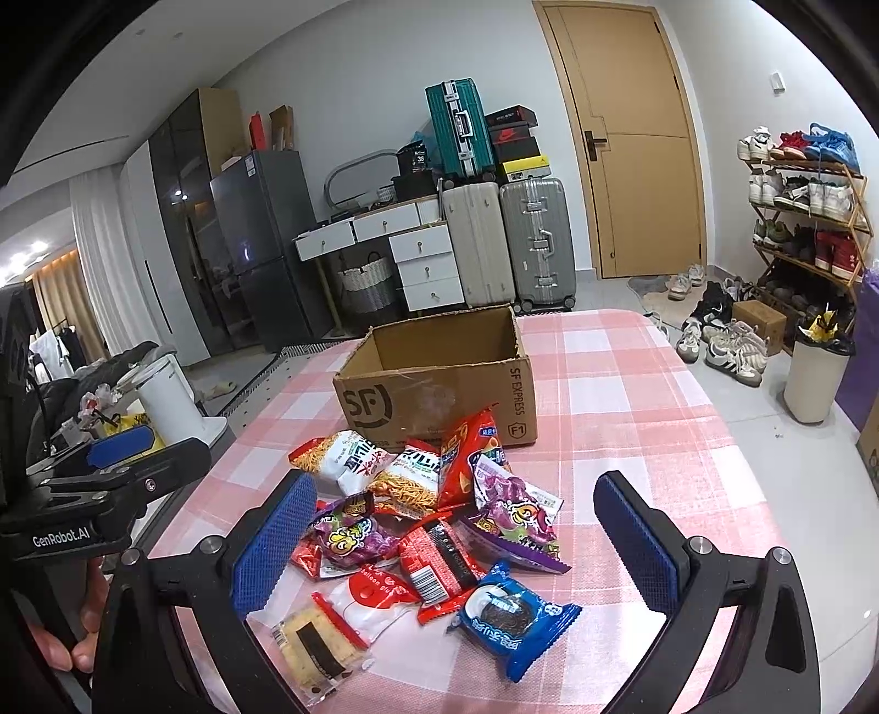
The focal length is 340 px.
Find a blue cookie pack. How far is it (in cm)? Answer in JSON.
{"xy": [514, 623], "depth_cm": 17.2}
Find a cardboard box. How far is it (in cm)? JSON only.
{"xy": [413, 378], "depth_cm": 32.1}
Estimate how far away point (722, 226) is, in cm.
179.6
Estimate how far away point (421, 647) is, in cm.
18.7
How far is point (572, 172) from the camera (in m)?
2.017
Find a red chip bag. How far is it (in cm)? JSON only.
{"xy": [471, 437], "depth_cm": 27.7}
